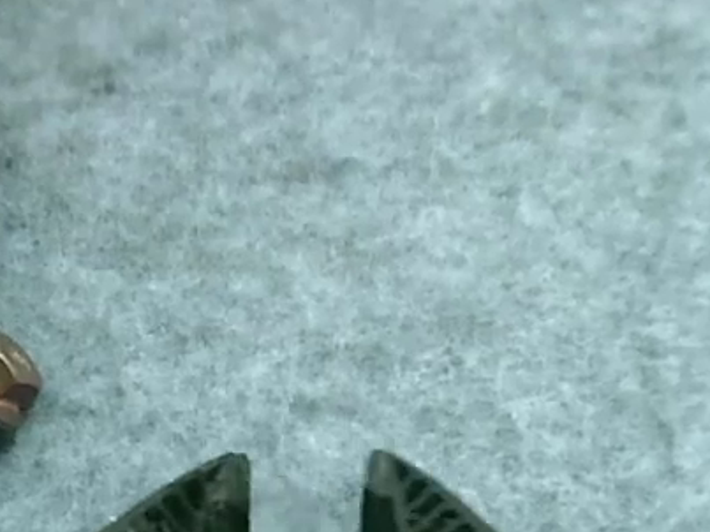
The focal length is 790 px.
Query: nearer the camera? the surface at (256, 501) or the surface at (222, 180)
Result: the surface at (256, 501)
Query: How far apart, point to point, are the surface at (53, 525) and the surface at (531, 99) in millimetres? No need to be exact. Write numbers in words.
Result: one hundred thirty millimetres
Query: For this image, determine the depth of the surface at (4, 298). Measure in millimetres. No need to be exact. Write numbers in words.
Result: one hundred sixty-one millimetres
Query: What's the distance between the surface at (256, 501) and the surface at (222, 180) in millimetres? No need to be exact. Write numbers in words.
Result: sixty-seven millimetres
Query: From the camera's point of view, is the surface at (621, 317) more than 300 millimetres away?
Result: no
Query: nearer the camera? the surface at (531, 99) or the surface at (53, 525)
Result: the surface at (53, 525)
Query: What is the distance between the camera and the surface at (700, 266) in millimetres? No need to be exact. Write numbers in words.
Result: one hundred sixty-one millimetres
